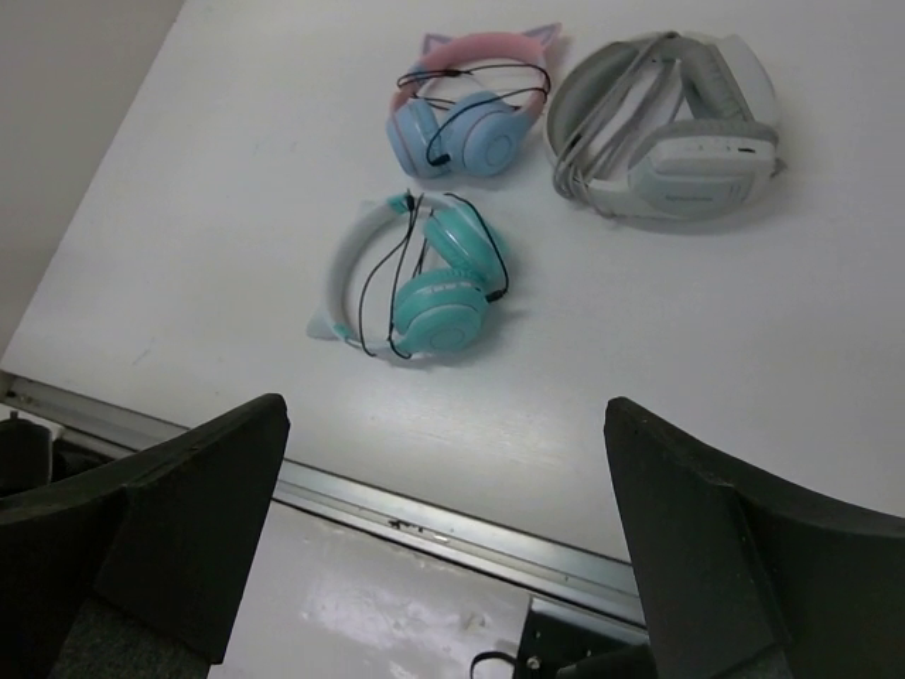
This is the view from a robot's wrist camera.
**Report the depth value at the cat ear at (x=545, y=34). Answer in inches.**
24.2 inches.

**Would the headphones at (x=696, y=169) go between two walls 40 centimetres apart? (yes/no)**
Yes.

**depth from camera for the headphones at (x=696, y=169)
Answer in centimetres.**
44.1 centimetres.

